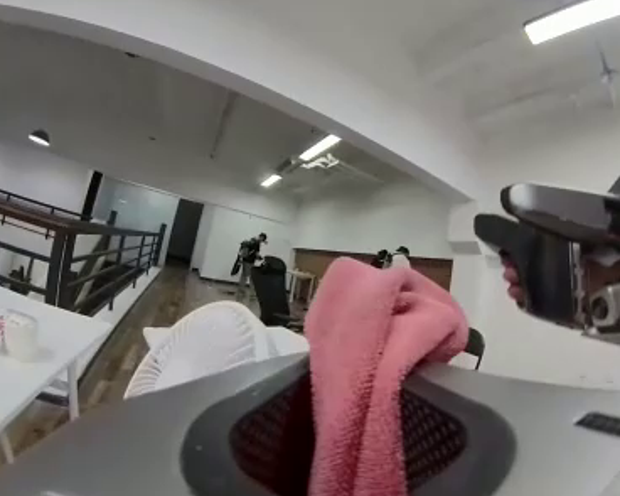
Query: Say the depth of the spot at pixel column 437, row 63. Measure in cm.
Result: 195.1 centimetres
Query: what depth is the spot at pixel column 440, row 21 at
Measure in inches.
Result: 62.7 inches
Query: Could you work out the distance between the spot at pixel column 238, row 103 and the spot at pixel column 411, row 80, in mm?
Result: 2785 millimetres
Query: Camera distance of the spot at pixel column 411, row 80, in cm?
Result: 206.7 centimetres
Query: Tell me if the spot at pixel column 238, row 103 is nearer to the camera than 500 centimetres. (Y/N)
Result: Y
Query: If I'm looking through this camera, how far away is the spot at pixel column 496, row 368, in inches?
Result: 88.1 inches
